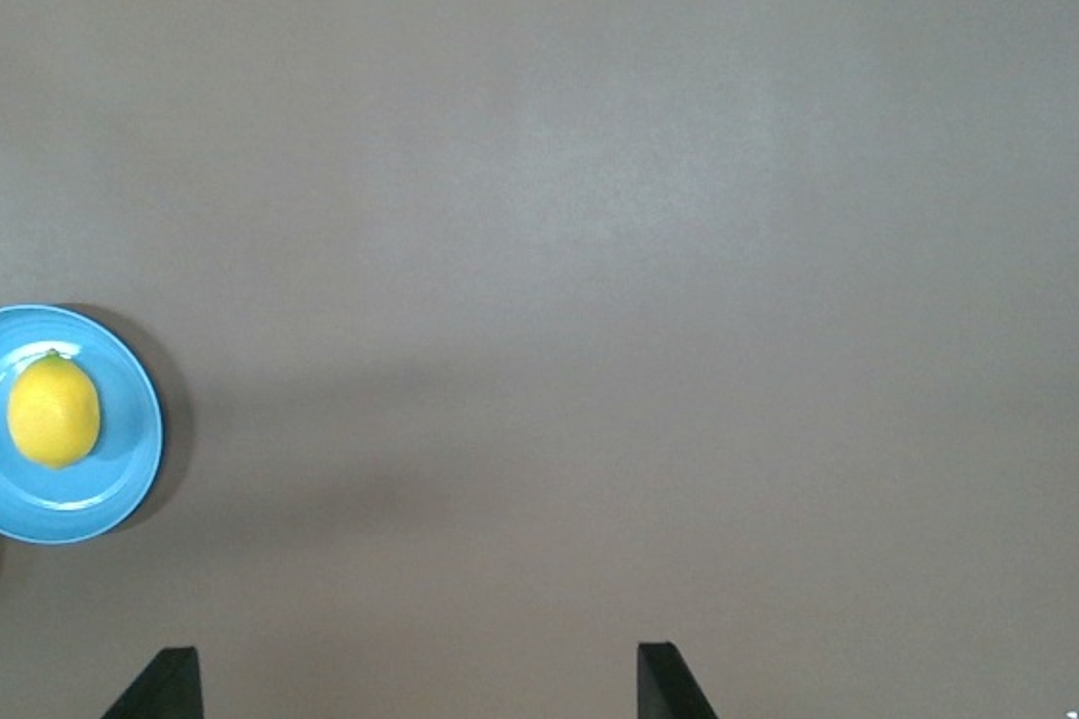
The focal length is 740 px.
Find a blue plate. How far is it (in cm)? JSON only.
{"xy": [112, 478], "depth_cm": 61.7}
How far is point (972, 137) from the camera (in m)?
0.569
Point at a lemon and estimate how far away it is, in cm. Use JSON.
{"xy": [54, 411], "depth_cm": 55.5}
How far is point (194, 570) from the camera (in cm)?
63.9
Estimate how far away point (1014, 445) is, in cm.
60.4
